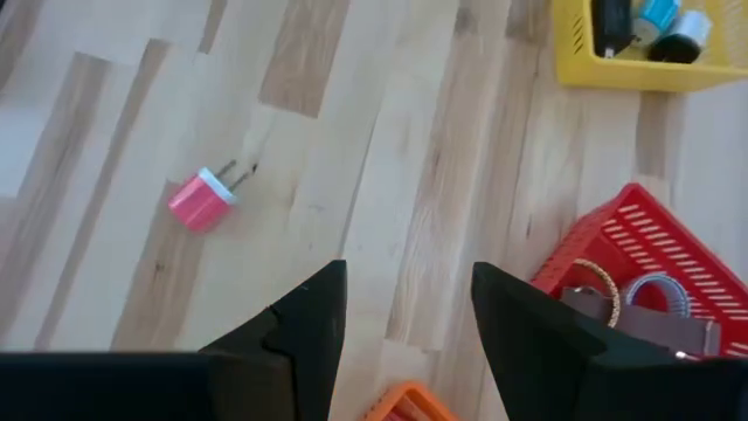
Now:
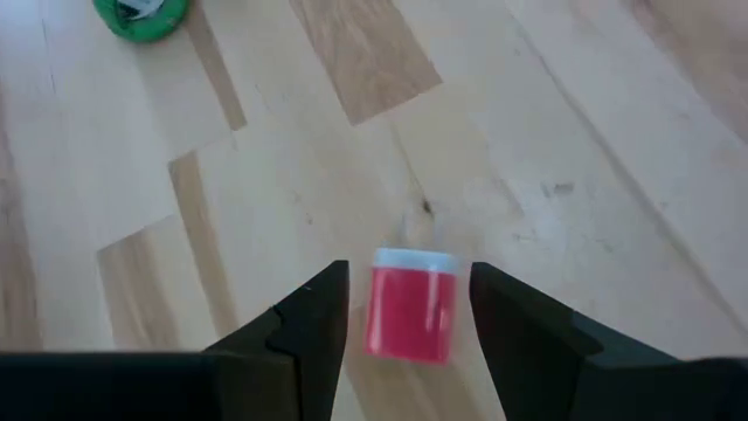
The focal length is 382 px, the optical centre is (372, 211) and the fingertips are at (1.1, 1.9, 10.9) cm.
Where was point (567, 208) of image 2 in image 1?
[311, 218]
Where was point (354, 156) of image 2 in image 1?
[244, 116]
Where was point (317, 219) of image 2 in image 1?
[199, 132]
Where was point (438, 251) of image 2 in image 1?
[230, 190]
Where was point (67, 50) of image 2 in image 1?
out of view
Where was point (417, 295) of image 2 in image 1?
[203, 197]
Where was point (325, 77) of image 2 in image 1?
[267, 63]
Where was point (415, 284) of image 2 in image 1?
[205, 192]
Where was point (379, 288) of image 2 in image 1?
[189, 183]
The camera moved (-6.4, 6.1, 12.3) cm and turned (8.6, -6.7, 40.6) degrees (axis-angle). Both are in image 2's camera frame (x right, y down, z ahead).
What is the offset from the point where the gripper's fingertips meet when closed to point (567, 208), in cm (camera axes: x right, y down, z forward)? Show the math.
Match in image 1: (311, 218)
Lens distortion: small
With the camera's turn undone = (311, 218) rotated by (-8.6, 6.7, -40.6) degrees = (391, 294)
Shift in x = 391 − 567 = -176 px
Pixels from centre = 391 − 372 = 19 px
Depth = (focal length × move right − pixels from centre × move ahead) ÷ shift = (382 × (-6.4) − 19 × 12.3) ÷ (-176) = (-2444.8 − 233.7) ÷ (-176) = -2678.5 ÷ (-176) = 15.2 cm
Right of the camera = (x − centre x) × depth ÷ focal length = (567 − 372) × 15.2 ÷ 382 = 7.8 cm
Down from the camera = (y − centre y) × depth ÷ focal length = (208 − 211) × 15.2 ÷ 382 = -0.1 cm
Offset = (right, down, depth) − fingertips = (7.8, -0.1, 15.2) − (1.1, 1.9, 10.9) = (6.7, -2.0, 4.3) cm
Would the fingertips close on that exact spot? no
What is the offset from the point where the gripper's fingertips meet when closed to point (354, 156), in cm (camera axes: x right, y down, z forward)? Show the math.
Match in image 1: (244, 116)
Lens distortion: small
With the camera's turn undone = (244, 116) rotated by (-8.6, 6.7, -40.6) degrees = (279, 259)
Shift in y = 259 − 156 = 103 px
Pixels from centre = 259 − 211 = 48 px
Depth = (focal length × move down − pixels from centre × move ahead) ÷ shift = (382 × 6.1 − 48 × 12.3) ÷ 103 = (2330.2 − 590.4) ÷ 103 = 1739.8 ÷ 103 = 16.9 cm
Right of the camera = (x − centre x) × depth ÷ focal length = (354 − 372) × 16.9 ÷ 382 = -0.8 cm
Down from the camera = (y − centre y) × depth ÷ focal length = (156 − 211) × 16.9 ÷ 382 = -2.4 cm
Offset = (right, down, depth) − fingertips = (-0.8, -2.4, 16.9) − (1.1, 1.9, 10.9) = (-1.9, -4.3, 6.0) cm
Would the fingertips close on that exact spot? no
